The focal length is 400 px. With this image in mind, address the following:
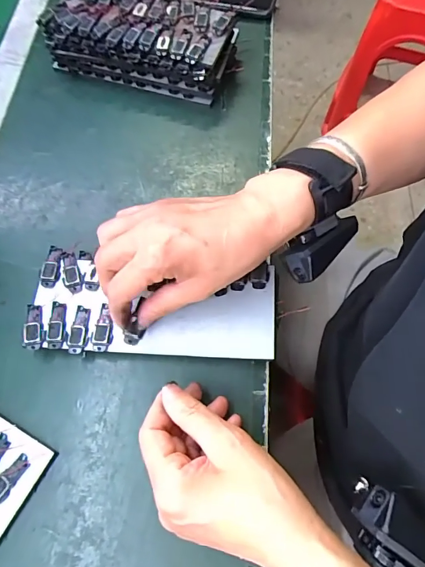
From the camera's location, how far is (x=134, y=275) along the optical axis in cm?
26.7

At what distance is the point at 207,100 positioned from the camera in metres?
0.437

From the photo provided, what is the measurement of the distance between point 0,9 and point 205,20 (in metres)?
0.395

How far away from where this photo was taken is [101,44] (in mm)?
427

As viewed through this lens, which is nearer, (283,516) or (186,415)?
(283,516)

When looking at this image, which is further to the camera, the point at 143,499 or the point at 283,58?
the point at 283,58

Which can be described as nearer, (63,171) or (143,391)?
(143,391)

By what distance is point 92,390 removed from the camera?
324 millimetres

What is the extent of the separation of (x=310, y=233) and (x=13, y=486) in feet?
0.949

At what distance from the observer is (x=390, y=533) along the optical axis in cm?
23.3

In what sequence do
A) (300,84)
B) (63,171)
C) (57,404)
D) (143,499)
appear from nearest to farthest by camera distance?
1. (143,499)
2. (57,404)
3. (63,171)
4. (300,84)

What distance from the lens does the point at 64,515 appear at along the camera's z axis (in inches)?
11.35

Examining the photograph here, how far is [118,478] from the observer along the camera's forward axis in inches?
11.69

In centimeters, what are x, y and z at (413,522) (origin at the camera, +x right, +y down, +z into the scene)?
(12.0, 14.2, 23.8)

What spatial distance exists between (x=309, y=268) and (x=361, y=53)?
0.981m

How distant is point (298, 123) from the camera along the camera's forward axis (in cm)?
134.2

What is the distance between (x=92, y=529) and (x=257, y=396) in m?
0.151

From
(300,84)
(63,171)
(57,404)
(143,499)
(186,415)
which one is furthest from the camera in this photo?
(300,84)

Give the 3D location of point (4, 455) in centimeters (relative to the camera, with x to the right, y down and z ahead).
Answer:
(-15.5, 12.8, 29.9)

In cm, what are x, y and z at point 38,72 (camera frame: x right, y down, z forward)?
(-21.1, -25.6, 48.6)

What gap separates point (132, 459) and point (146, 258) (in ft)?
0.510

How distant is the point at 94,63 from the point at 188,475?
0.435 metres

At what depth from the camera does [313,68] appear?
4.636 feet
